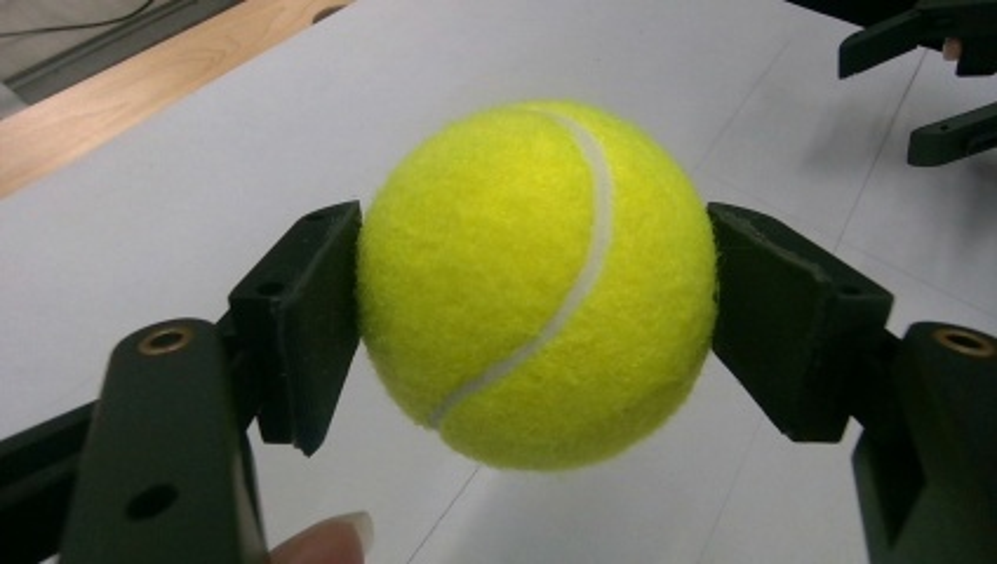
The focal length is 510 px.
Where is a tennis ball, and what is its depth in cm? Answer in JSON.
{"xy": [537, 259], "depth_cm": 8.1}
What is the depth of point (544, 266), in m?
0.081
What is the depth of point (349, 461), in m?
0.213
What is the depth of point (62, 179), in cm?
29.2
